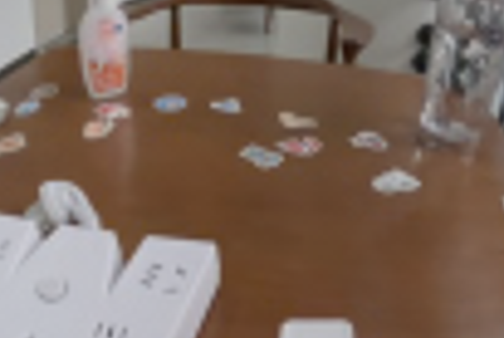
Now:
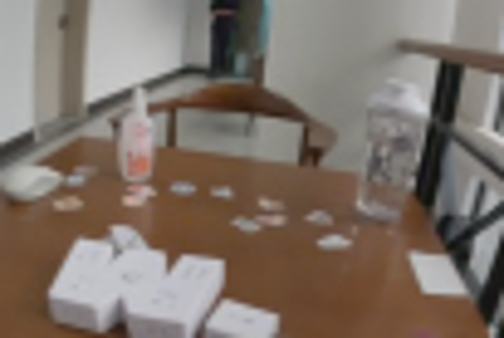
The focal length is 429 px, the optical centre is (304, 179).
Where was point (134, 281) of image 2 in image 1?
[58, 302]
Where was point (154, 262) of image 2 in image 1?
[97, 254]
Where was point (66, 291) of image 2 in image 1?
out of view
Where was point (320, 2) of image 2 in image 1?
out of view
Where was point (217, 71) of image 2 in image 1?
out of view
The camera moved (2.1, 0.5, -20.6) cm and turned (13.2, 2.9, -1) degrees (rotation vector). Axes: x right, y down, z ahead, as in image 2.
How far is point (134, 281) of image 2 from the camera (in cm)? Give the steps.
Match in image 1: (58, 302)
Lens distortion: too large to triangulate
Estimated depth ≈ 36.3 cm
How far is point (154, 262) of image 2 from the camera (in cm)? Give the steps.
Match in image 1: (97, 254)
Lens distortion: too large to triangulate
Estimated depth ≈ 40.1 cm
